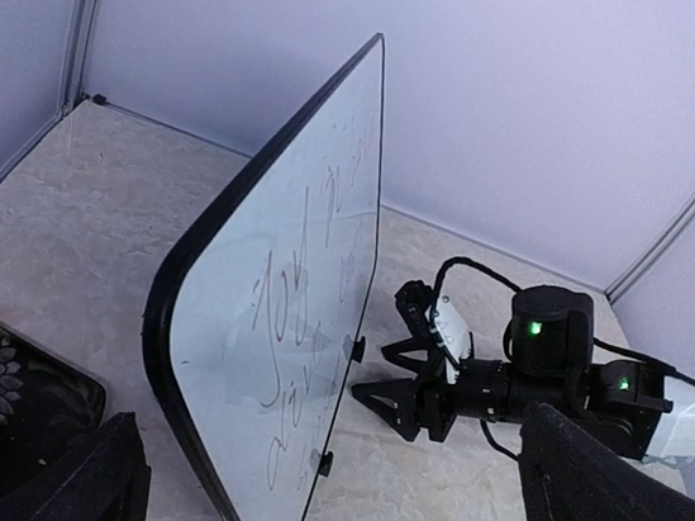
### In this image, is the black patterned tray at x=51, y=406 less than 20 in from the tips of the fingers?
yes

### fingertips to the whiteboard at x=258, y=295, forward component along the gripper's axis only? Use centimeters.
Close to 7.4 cm.

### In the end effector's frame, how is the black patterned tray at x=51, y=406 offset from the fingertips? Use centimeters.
It's 21.7 cm to the left, 17.0 cm down and 12.8 cm forward in the gripper's frame.

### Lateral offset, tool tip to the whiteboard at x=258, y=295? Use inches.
Best guess: 1.0 in to the left.

